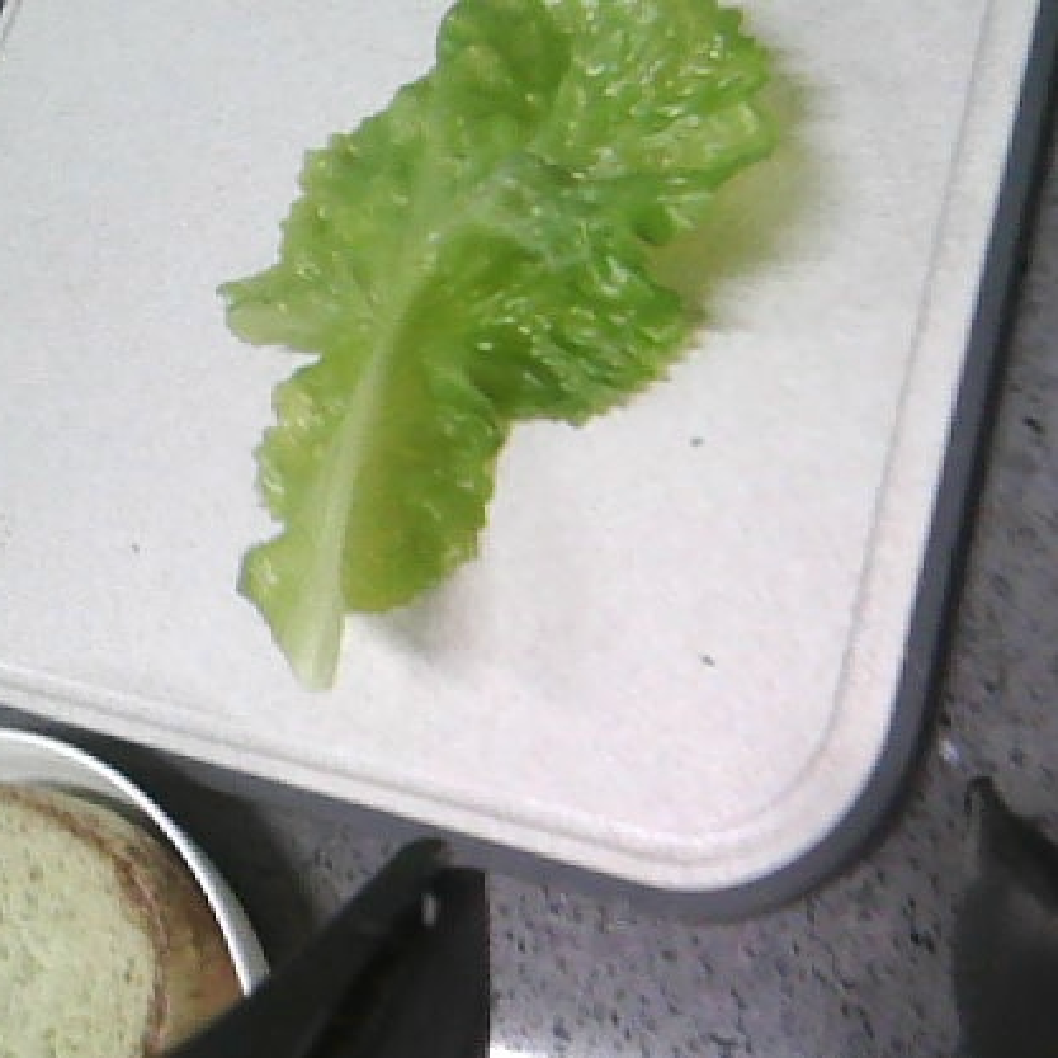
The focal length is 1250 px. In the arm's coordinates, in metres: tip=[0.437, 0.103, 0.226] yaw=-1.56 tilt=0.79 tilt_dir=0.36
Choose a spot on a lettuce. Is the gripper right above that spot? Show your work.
Lettuce: pixel (463, 285)
Spot straight below the gripper: (931, 988)
Offset right in the picture ≈ -0.080 m
Offset up in the picture ≈ 0.142 m
Picture right, in the arm's axes = (cos(yaw), sin(yaw)) = (cos(-1.56), sin(-1.56)) = (0.011, -1.000)
Picture up, in the arm's axes = (-sin(yaw), cos(yaw)) = (1.000, 0.011)
Move = offset right × picture right + offset up × picture up = -0.080 × (0.011, -1.000) + 0.142 × (1.000, 0.011) = (0.141, 0.082) m
Target = tip + move = (0.437, 0.103) + (0.141, 0.082) = (0.578, 0.185) m
Length of the move = √(0.141² + 0.082²) = 0.163 m
Lined up (within 0.02 m)? 0.163 ≥ 0.02, so no
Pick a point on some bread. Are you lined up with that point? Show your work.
Bread: pixel (57, 952)
Spot straight below the gripper: (931, 988)
Offset right in the picture ≈ -0.161 m
Offset up in the picture ≈ 0.012 m
Picture right, in the arm's axes = (cos(yaw), sin(yaw)) = (cos(-1.56), sin(-1.56)) = (0.011, -1.000)
Picture up, in the arm's axes = (-sin(yaw), cos(yaw)) = (1.000, 0.011)
Move = offset right × picture right + offset up × picture up = -0.161 × (0.011, -1.000) + 0.012 × (1.000, 0.011) = (0.010, 0.161) m
Target = tip + move = (0.437, 0.103) + (0.010, 0.161) = (0.447, 0.264) m
Length of the move = √(0.010² + 0.161²) = 0.161 m
Lined up (within 0.02 m)? 0.161 ≥ 0.02, so no
